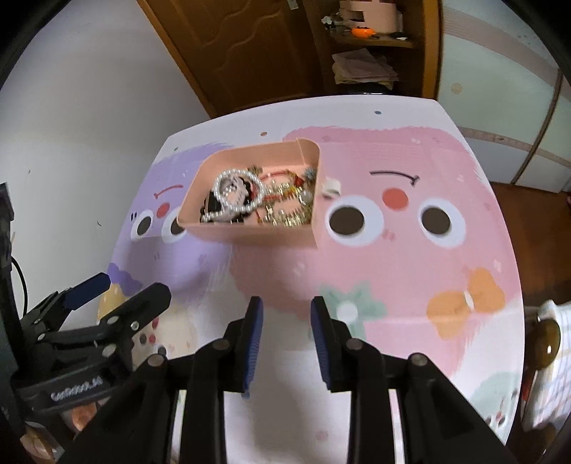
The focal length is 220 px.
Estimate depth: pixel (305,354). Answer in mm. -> 193 millimeters.
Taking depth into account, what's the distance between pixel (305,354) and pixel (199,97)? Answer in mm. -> 1655 millimeters.
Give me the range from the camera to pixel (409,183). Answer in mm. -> 242 millimeters.
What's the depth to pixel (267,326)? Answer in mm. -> 214 millimeters.
